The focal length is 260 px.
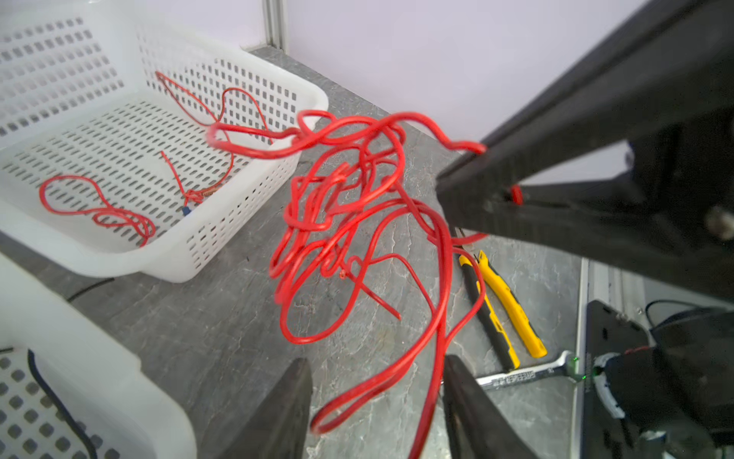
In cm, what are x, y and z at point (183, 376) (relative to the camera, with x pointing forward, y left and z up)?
(21.1, 15.5, -11.5)

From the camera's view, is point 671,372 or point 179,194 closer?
point 671,372

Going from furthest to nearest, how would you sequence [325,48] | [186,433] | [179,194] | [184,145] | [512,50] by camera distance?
[325,48] → [512,50] → [184,145] → [179,194] → [186,433]

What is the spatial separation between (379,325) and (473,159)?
221 millimetres

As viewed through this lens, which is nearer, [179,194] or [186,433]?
[186,433]

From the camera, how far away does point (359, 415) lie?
8.67 inches

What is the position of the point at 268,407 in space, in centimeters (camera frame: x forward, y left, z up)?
(6.8, 2.7, -4.5)

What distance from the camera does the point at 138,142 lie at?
0.333 m

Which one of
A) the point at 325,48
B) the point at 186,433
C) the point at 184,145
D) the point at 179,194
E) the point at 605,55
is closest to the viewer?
the point at 605,55

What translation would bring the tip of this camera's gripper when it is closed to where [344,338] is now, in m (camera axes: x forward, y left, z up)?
(0.159, 0.026, -0.052)

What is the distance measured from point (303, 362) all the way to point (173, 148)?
0.373 meters

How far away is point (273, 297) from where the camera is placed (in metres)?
0.262

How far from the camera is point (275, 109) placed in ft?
1.084

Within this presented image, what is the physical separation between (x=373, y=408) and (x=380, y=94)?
20.96 inches

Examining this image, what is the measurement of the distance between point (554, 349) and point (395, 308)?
0.187 meters

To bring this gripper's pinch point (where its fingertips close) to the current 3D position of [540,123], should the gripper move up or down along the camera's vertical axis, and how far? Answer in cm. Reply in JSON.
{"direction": "up", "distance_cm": 7.5}

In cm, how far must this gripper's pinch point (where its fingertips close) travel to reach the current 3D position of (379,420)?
16.5

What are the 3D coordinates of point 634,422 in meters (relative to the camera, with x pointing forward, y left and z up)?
(0.245, -0.250, -0.175)

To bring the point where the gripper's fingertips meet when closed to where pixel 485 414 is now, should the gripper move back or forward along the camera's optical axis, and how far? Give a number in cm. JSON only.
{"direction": "back", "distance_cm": 2.8}

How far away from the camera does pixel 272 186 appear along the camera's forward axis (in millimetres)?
302

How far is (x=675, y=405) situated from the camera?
21.4 cm

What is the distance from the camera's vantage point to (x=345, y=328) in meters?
0.258

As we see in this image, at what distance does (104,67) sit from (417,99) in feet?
1.600

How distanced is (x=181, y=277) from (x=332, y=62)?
52.2 centimetres

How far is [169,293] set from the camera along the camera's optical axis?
9.62 inches

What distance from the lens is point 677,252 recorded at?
0.216 feet

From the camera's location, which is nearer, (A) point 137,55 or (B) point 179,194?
(B) point 179,194
